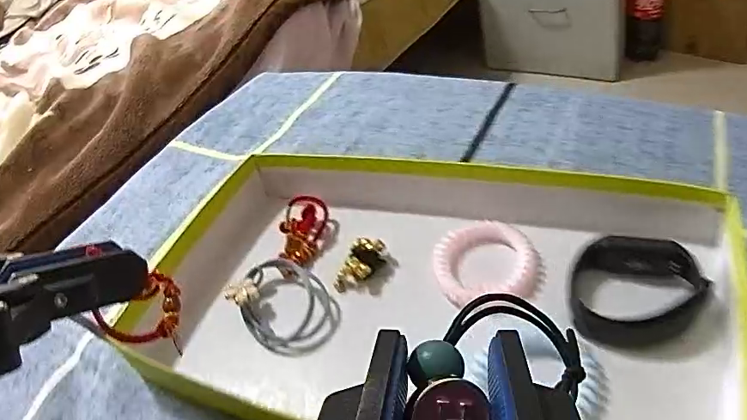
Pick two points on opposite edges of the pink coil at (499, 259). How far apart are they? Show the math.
True span ≈ 5.1 cm
Edge pixels: (434, 270), (537, 254)
Apparent span = √((537 - 434)² + (270 - 254)²) = 104 px
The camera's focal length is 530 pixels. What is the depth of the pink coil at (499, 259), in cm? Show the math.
Distance = focal length · true span / apparent span = 530 · 5.1 / 104 = 26.0 cm
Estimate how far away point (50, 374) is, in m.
0.233
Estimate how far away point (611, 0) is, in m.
1.207
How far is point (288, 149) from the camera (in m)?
0.369
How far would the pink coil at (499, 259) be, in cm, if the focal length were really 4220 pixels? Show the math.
Distance = focal length · true span / apparent span = 4220 · 5.1 / 104 = 206.9 cm
